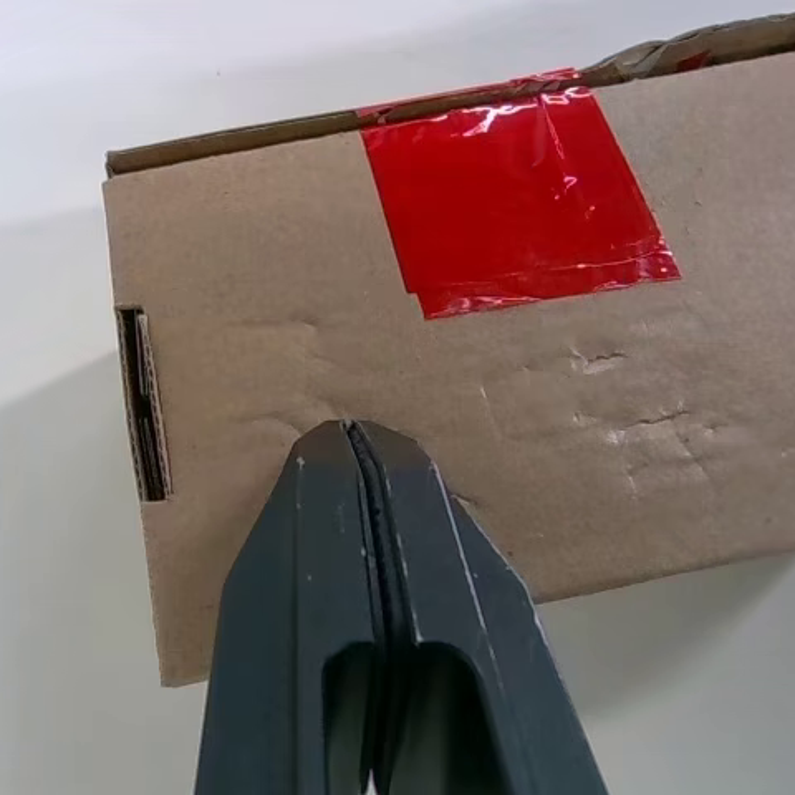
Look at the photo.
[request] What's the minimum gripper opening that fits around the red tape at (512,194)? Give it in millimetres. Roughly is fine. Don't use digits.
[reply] Forty-five millimetres.
